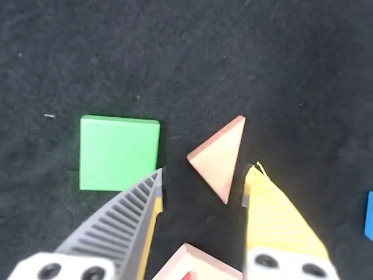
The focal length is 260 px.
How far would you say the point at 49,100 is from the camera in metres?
0.119

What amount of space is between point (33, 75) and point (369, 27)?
159mm

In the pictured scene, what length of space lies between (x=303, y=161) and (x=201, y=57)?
3.21 inches

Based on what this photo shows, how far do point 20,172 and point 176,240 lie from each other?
90 millimetres

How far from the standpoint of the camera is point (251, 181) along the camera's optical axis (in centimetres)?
11.4

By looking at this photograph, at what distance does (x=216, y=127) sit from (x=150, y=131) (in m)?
0.033

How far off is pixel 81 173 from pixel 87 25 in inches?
2.64

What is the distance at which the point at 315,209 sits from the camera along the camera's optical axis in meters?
0.160

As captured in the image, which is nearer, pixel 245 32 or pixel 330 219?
pixel 245 32

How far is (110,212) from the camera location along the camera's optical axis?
9.5 centimetres

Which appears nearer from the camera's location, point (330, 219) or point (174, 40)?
point (174, 40)

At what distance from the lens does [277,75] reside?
130mm

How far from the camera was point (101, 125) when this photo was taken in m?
0.125

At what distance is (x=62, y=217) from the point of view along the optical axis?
138 millimetres

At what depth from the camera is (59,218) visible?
0.453 feet

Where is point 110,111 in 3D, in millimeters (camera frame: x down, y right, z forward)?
(-12, -33, 127)

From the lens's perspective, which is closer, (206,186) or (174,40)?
(174,40)

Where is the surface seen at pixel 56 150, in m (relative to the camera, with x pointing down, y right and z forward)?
(0.006, -0.059, 0.127)

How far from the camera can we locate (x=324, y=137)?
145 millimetres

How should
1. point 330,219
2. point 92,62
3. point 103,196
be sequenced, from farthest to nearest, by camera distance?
point 330,219
point 103,196
point 92,62

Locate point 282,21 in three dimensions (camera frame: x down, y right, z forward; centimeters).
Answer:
(-5.3, 4.7, 12.2)

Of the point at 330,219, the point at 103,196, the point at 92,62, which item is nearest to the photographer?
the point at 92,62

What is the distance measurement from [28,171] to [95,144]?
35mm
